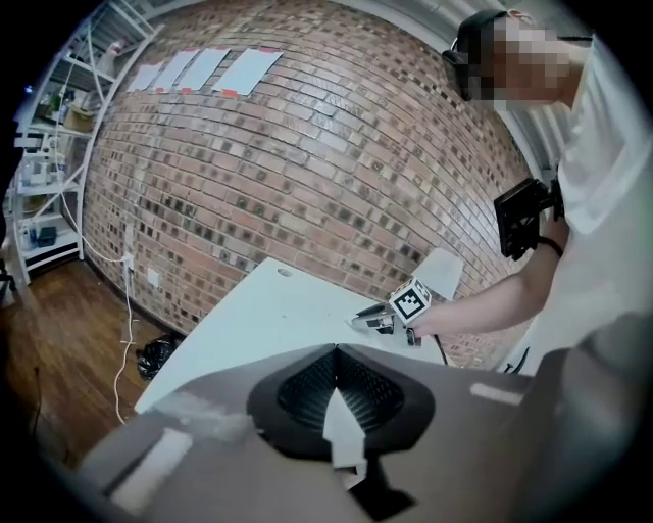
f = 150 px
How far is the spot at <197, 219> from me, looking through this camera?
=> 20.7 inches
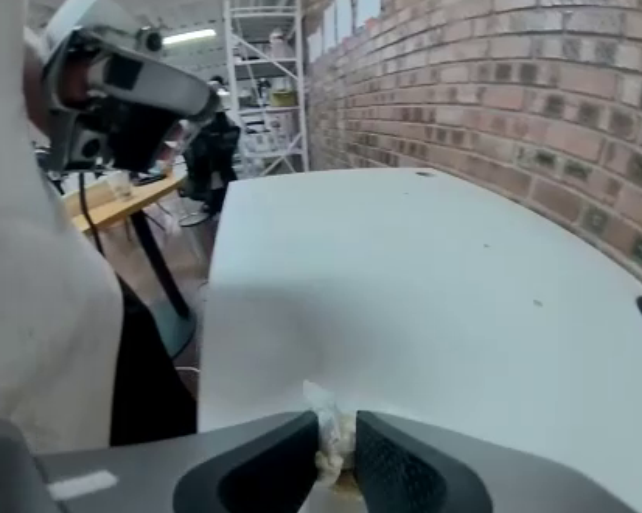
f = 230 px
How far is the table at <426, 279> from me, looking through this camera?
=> 8.4 inches
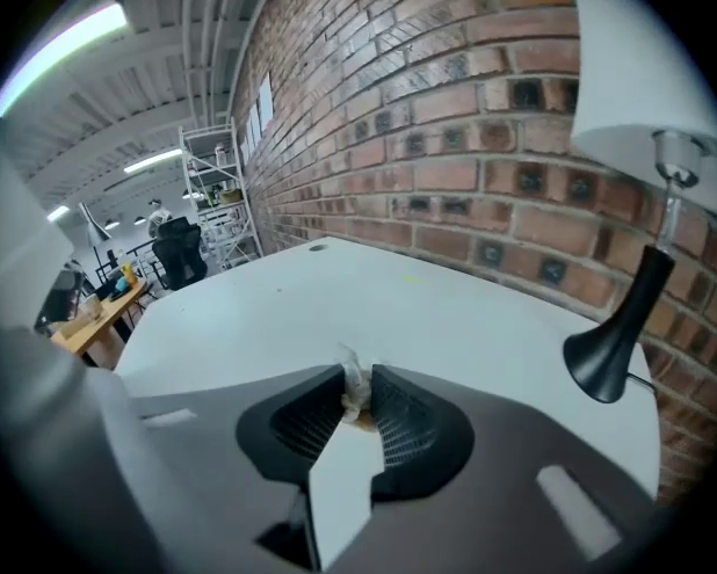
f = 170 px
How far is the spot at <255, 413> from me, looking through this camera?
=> 2.0 inches
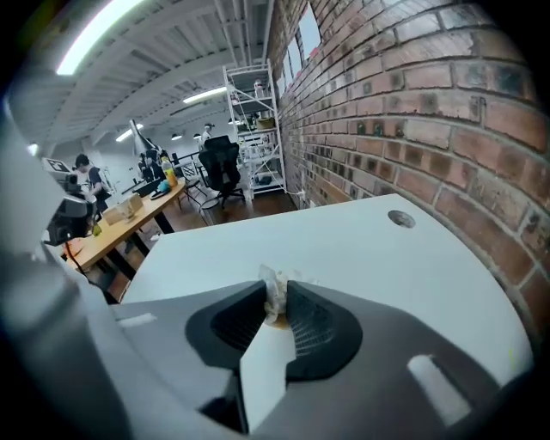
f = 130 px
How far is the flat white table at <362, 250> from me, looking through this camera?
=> 6.3 inches
